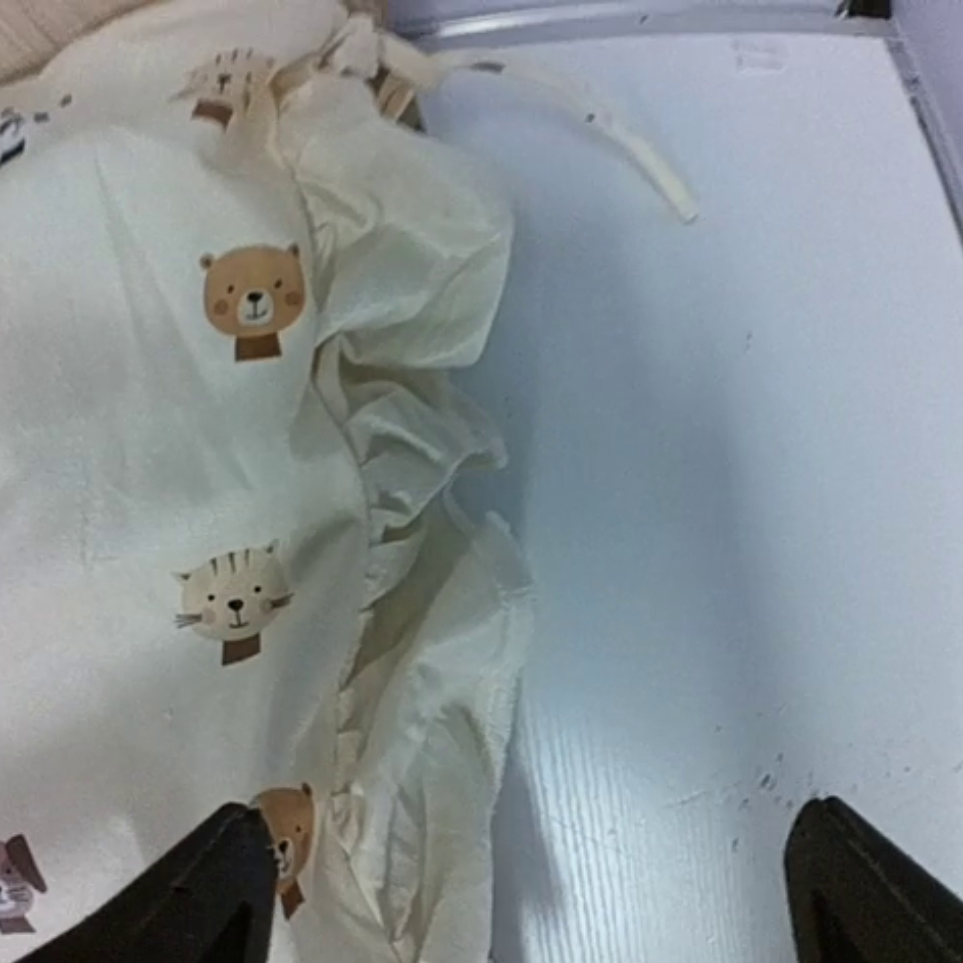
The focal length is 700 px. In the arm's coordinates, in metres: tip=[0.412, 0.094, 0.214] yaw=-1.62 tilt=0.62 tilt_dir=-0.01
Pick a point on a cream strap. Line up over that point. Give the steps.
Cream strap: at (362, 49)
Spot straight below the gripper: (549, 685)
Gap right in the image ≈ -0.052 m
Gap up in the image ≈ 0.205 m
Image right, in the arm's axes = (cos(yaw), sin(yaw)) = (cos(-1.62), sin(-1.62)) = (-0.049, -0.999)
Image up, in the arm's axes = (-sin(yaw), cos(yaw)) = (0.999, -0.049)
Move = gap right · image right + gap up · image up = -0.052 · (-0.049, -0.999) + 0.205 · (0.999, -0.049) = (0.207, 0.042) m
Target = tip + move = (0.412, 0.094) + (0.207, 0.042) = (0.619, 0.136) m
Distance to move = √(0.207² + 0.042²) = 0.211 m
Already lined up (within 0.02 m)? 0.211 ≥ 0.02, so no
